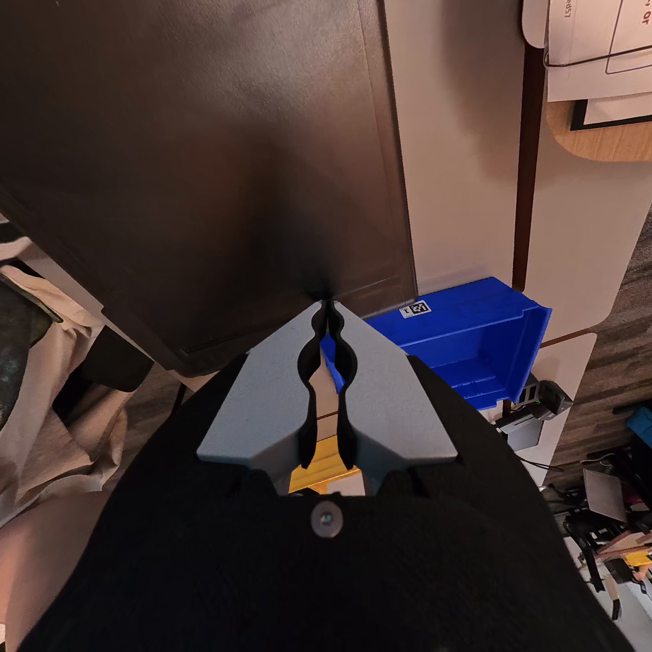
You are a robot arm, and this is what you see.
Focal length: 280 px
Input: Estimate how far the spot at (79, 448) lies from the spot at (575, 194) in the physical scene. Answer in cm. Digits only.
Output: 89
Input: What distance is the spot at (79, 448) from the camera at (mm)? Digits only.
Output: 517
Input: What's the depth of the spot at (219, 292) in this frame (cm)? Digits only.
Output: 14
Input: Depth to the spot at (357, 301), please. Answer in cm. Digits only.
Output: 16
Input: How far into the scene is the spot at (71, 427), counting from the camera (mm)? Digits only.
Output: 548
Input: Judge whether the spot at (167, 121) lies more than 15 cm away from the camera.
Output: No
